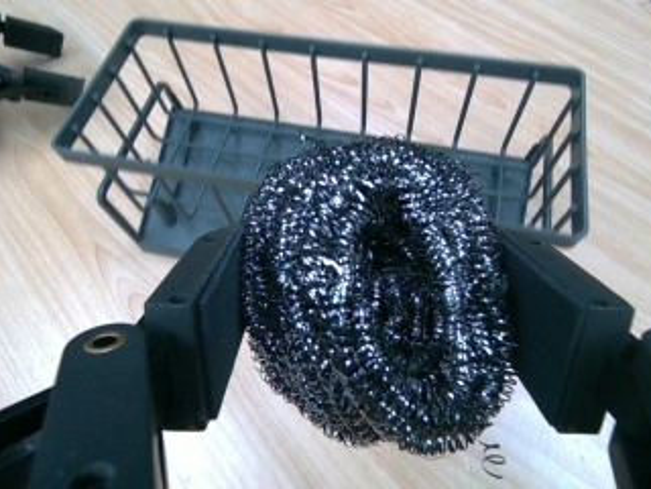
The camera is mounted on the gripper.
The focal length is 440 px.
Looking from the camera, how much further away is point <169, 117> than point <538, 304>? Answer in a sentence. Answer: From the viewpoint, point <169, 117> is farther than point <538, 304> by approximately 201 mm.
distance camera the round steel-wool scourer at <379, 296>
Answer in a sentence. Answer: The distance from the camera to the round steel-wool scourer at <379, 296> is 83 mm.
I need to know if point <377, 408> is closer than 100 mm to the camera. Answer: Yes.
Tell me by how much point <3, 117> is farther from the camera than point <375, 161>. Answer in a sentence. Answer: From the camera, point <3, 117> is more distant than point <375, 161> by 267 mm.
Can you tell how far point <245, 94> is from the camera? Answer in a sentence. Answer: Point <245, 94> is at a depth of 347 mm.
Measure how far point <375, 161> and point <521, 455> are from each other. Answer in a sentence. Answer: The actual distance between point <375, 161> and point <521, 455> is close to 199 mm.
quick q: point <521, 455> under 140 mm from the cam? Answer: No.
